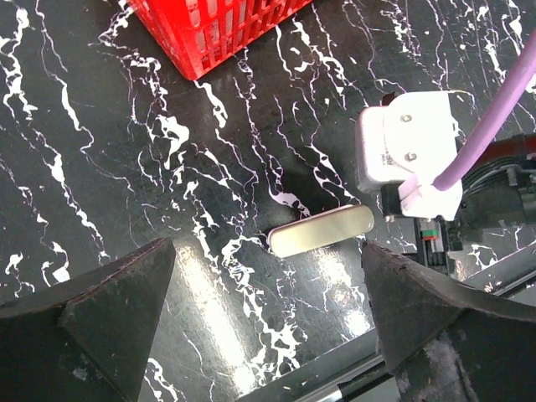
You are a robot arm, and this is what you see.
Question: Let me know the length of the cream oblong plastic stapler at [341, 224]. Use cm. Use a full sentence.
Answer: The estimate for the length of the cream oblong plastic stapler at [341, 224] is 10.4 centimeters.

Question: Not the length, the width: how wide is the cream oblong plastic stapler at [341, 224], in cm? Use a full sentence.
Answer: The real width of the cream oblong plastic stapler at [341, 224] is roughly 3.2 centimeters.

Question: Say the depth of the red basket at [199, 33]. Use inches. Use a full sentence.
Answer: The camera sees the red basket at [199, 33] at a depth of 9.9 inches.

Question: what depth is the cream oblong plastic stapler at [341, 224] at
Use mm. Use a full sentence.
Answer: Measured from the camera, the cream oblong plastic stapler at [341, 224] is 321 millimeters away.

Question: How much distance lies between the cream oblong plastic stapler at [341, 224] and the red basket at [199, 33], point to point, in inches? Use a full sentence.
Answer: The segment joining the cream oblong plastic stapler at [341, 224] and the red basket at [199, 33] has a length of 8.2 inches.

